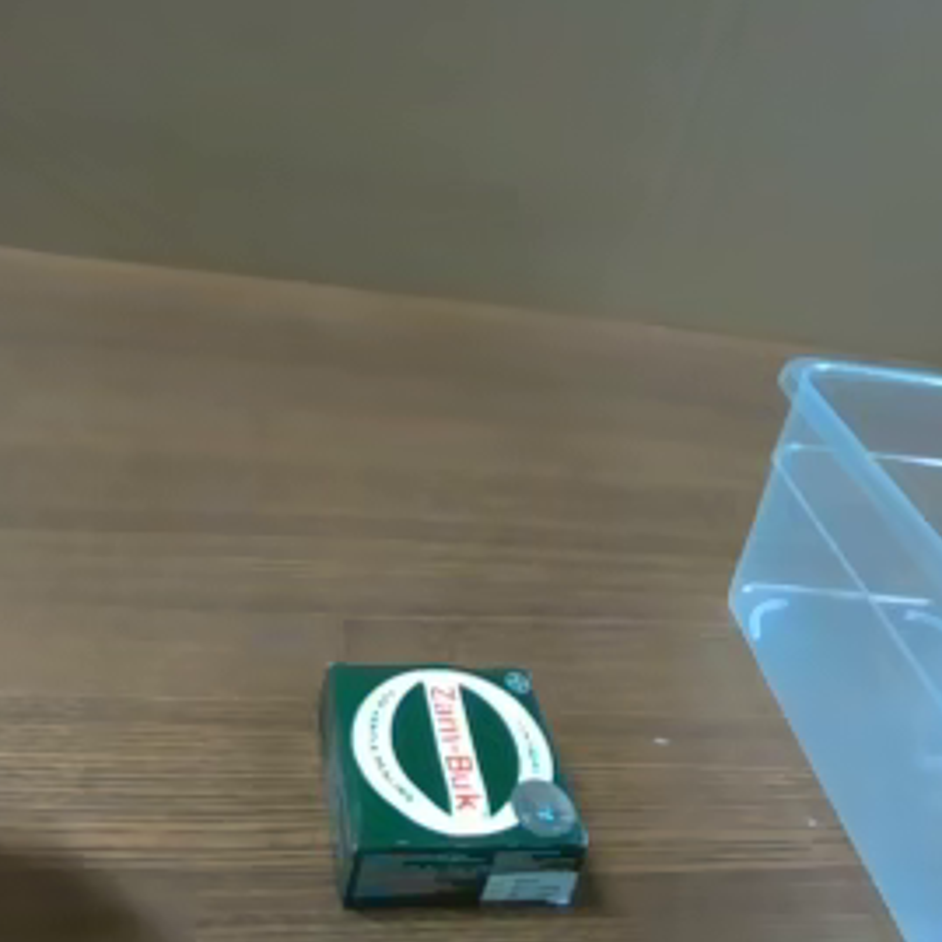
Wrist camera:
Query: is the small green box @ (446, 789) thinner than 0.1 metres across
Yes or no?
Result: Yes.
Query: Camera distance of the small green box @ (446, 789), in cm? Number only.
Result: 29.5
